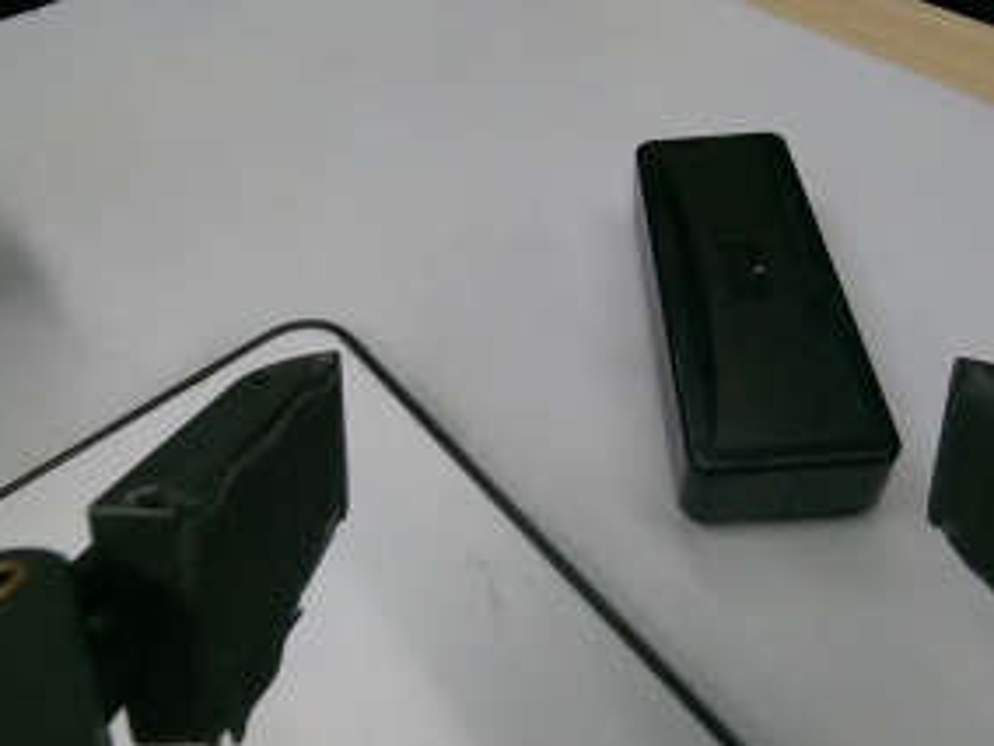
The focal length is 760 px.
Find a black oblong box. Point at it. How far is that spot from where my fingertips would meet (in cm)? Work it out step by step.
Where the fingertips would meet: pixel (622, 380), depth ≈ 11.2 cm
Black oblong box: pixel (764, 320), depth ≈ 19.8 cm
Ahead = object depth − fingertip depth = 19.8 − 11.2 = 8.6 cm
Right of the fingertips ≈ 4.4 cm
Down from the fingertips ≈ -1.0 cm
Straight-line distance = √(ahead² + right² + down²) = √(8.6² + 4.4² + (-1.0)²) = 9.7 cm
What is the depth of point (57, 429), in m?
0.22
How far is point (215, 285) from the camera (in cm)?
26.0
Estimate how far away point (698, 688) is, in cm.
16.5
